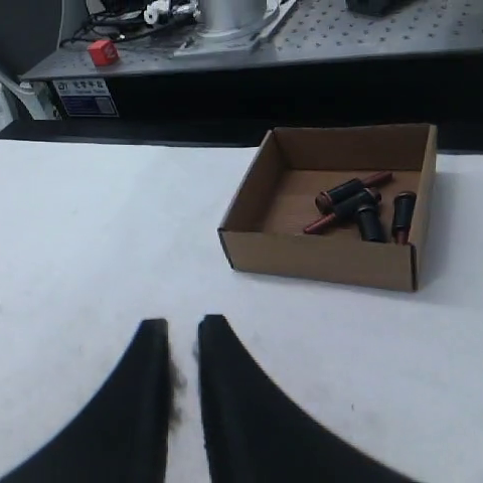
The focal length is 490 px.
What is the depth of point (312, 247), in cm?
36.8
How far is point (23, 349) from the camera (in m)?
0.43
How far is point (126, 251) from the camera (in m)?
0.49
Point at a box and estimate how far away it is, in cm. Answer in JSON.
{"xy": [298, 163], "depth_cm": 50.1}
